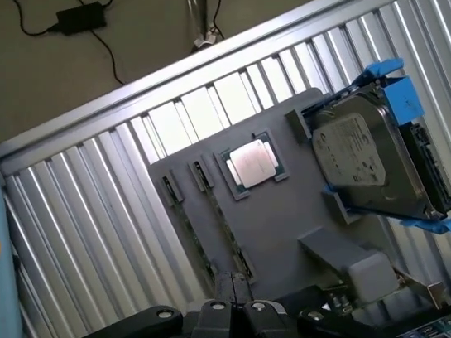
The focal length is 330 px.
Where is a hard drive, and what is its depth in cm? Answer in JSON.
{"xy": [370, 163], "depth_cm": 24.8}
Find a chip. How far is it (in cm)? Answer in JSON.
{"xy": [252, 162], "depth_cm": 34.0}
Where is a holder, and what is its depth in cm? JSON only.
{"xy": [271, 226], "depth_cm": 35.5}
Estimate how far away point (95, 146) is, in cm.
36.2
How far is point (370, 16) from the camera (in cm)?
35.5
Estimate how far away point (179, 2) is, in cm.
119.0
